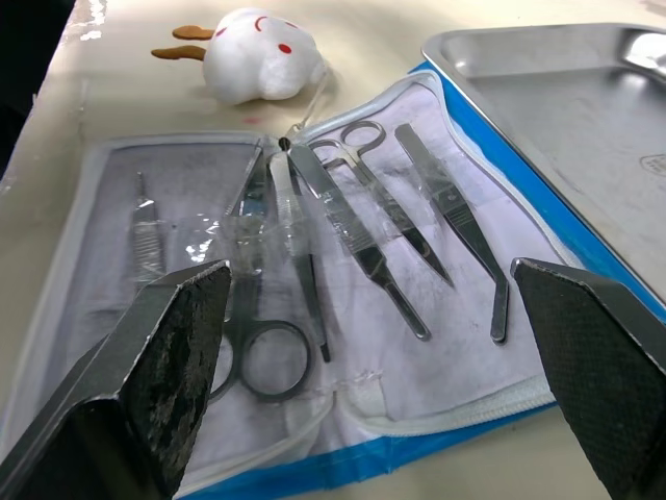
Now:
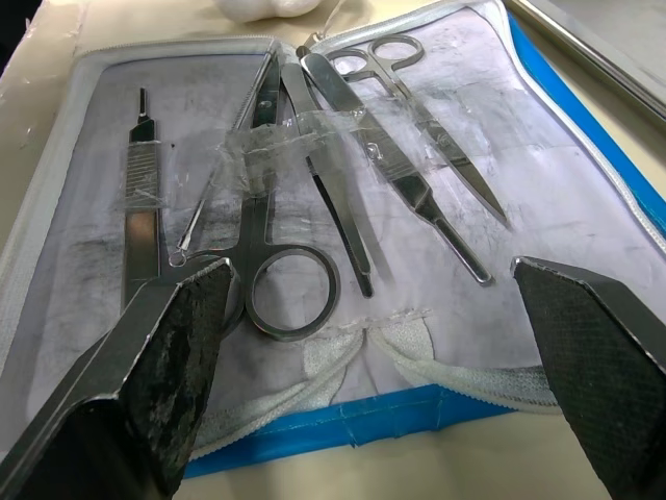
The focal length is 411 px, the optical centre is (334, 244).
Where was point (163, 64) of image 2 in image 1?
[163, 147]
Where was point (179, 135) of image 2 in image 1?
[179, 217]
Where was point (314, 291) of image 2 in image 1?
[295, 358]
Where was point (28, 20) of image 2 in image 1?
[35, 95]
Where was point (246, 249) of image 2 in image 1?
[238, 323]
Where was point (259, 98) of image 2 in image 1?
[249, 188]
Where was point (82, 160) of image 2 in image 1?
[94, 238]
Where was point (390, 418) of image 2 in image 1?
[354, 464]
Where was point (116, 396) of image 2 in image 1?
on the gripper
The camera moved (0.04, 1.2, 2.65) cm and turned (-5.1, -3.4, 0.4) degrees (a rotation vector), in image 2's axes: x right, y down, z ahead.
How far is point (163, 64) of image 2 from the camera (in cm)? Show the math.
Same point in image 1: (163, 147)
Lens distortion: small
Corrected for the turn = (163, 147) rotated by (5.1, 3.4, -0.4) degrees = (186, 111)
Disparity in y = 111 - 64 = 47 px
Pixels from centre = 111 - 244 = -133 px
Depth = (focal length * move down - pixels from centre * move ahead) / disparity = (411 * 1.2 - (-133) * 2.65) / 47 = (493.2 - (-352.45)) / 47 = 845.65 / 47 = 18.0 cm
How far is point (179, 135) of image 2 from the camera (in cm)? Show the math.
Same point in image 1: (179, 217)
Lens distortion: small
Corrected for the turn = (179, 217) rotated by (5.1, 3.4, -0.4) degrees = (205, 182)
Disparity in y = 182 - 135 = 47 px
Pixels from centre = 182 - 244 = -62 px
Depth = (focal length * move down - pixels from centre * move ahead) / disparity = (411 * 1.2 - (-62) * 2.65) / 47 = (493.2 - (-164.3)) / 47 = 657.5 / 47 = 14.0 cm
